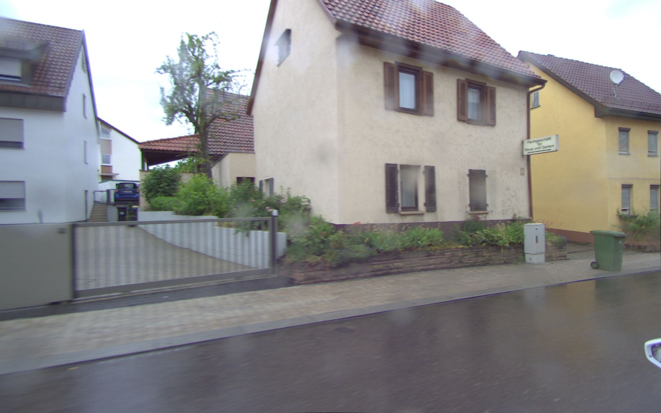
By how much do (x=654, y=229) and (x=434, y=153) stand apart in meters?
12.3

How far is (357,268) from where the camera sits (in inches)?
298

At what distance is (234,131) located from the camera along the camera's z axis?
830 inches

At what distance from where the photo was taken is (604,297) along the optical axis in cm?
937

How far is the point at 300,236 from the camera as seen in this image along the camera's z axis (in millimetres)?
7512

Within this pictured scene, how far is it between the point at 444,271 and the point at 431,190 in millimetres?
2477

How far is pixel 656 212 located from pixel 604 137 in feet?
11.8

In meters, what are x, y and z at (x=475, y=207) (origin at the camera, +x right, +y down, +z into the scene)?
(4.51, -0.06, 10.71)

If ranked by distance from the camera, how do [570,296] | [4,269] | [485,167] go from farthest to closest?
1. [570,296]
2. [485,167]
3. [4,269]

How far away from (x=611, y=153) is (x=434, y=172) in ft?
34.9

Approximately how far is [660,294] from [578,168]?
11.1 meters

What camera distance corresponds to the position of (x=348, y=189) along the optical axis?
847 centimetres

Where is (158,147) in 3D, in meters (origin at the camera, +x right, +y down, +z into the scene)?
(-9.40, -3.19, 18.26)

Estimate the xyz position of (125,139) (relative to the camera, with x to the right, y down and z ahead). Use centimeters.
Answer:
(-2393, -775, 3914)

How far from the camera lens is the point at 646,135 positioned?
15916 millimetres

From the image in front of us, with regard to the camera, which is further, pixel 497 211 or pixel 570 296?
pixel 570 296

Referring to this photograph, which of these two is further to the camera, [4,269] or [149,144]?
[149,144]

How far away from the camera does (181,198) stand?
43.9ft

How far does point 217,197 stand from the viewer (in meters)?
11.0

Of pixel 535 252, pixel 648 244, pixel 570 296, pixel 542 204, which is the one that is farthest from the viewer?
pixel 542 204

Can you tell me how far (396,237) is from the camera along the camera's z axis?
835cm

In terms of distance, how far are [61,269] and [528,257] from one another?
1112 cm

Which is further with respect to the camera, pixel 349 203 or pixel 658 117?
pixel 658 117
